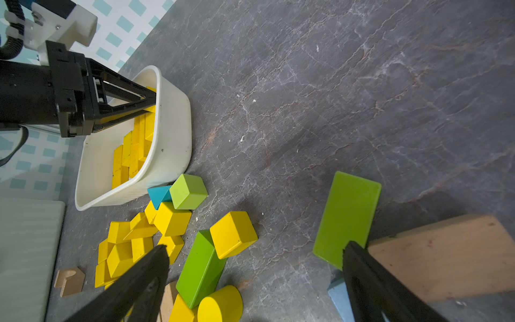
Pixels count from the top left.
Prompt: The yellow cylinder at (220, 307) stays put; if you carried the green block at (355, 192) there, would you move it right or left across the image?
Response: Left.

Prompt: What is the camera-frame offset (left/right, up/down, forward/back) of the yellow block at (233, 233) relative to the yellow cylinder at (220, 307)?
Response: 0in right; 2in up; 0in forward.

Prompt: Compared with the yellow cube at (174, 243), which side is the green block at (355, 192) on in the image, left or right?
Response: Right.

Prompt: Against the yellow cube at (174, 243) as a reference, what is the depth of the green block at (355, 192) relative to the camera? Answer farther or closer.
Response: Closer.

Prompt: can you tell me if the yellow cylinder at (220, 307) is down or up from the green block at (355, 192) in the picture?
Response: Down.

